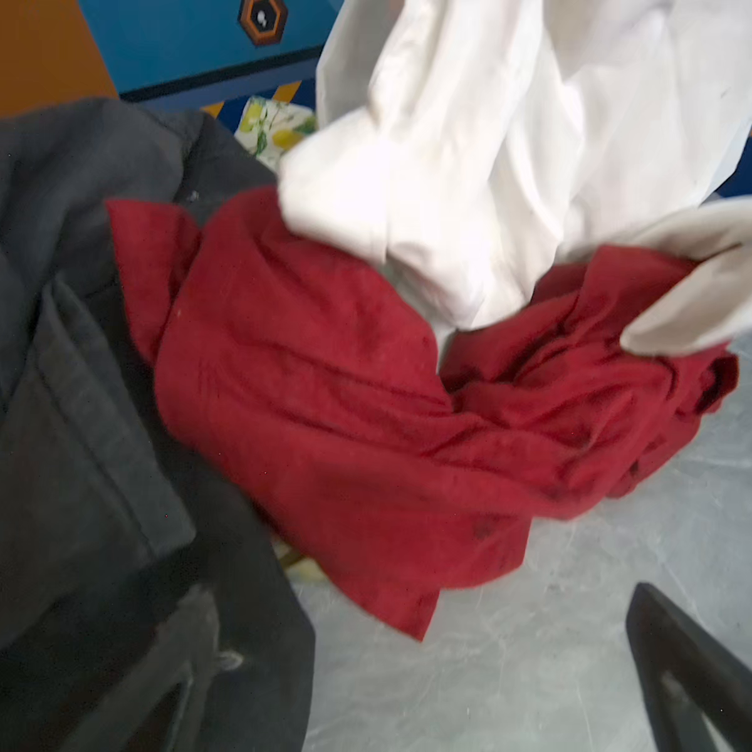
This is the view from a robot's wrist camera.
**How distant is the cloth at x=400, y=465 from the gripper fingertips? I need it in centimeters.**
About 8.3 cm from the cloth at x=400, y=465.

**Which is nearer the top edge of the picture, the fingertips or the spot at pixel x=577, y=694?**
The fingertips are closer to the top edge than the spot at pixel x=577, y=694.

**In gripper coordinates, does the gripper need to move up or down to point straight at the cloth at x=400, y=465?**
You'd move down.

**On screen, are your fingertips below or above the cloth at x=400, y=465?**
The fingertips appear below the cloth at x=400, y=465 in the image.

